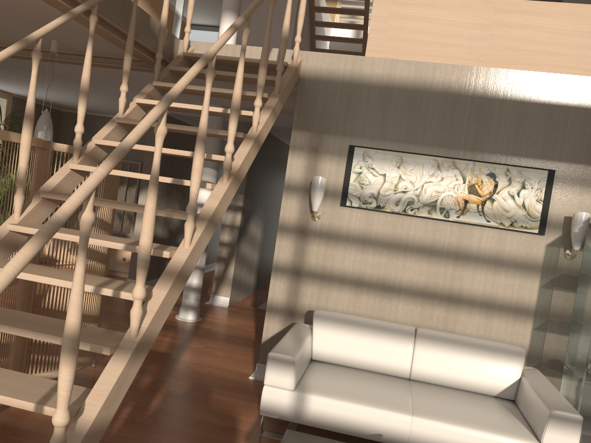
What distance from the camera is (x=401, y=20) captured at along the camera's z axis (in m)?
4.17

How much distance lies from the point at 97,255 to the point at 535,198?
3225 millimetres

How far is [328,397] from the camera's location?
3.02 m

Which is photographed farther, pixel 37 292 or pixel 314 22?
pixel 314 22

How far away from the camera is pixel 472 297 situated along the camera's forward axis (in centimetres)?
391

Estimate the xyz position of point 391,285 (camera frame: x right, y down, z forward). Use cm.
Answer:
(75, 51, 402)

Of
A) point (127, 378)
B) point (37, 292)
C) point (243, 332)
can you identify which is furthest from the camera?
point (37, 292)

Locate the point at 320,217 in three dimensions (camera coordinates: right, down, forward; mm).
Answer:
(197, -35, 4108)

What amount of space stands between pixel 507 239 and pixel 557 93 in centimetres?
113

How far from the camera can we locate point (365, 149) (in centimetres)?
403

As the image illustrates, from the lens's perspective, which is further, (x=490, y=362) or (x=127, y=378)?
(x=490, y=362)

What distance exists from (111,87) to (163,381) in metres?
3.20

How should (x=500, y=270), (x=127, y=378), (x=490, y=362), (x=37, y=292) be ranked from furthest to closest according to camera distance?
(x=37, y=292)
(x=500, y=270)
(x=490, y=362)
(x=127, y=378)

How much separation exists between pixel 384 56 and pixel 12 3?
8.84 feet

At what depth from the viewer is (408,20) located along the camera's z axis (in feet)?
13.6

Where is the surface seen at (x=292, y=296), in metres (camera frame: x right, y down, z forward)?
(-0.03, 0.61, 4.17)

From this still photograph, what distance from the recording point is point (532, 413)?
9.88ft

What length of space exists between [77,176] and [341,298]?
2.17m

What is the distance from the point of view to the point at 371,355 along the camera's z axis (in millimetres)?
3561

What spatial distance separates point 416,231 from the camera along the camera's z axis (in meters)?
3.98

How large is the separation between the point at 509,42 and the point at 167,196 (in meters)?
4.79

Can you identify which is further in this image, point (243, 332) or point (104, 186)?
point (243, 332)

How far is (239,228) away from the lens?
21.7 ft
